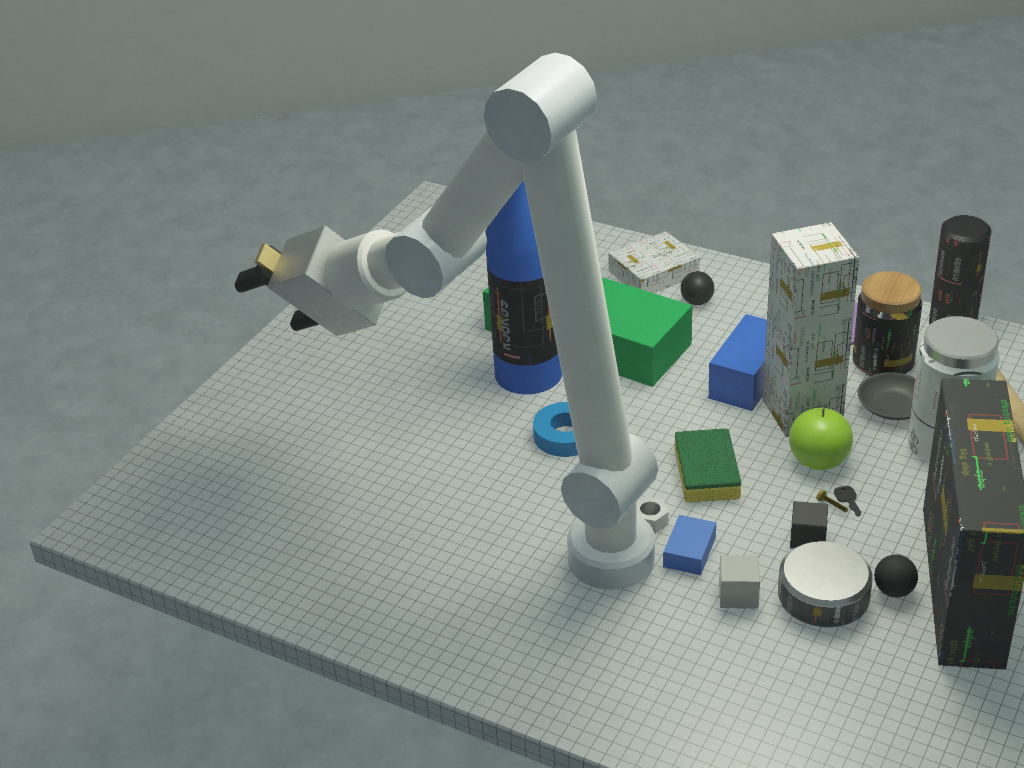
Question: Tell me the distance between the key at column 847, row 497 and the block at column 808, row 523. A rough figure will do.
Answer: 0.1 m.

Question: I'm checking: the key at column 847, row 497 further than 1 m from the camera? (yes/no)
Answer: Yes.

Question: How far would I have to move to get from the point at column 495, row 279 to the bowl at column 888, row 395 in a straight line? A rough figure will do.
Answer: 0.4 m.

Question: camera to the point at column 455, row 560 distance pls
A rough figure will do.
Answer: 1.6 m.

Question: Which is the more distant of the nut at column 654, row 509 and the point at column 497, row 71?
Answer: The point at column 497, row 71.

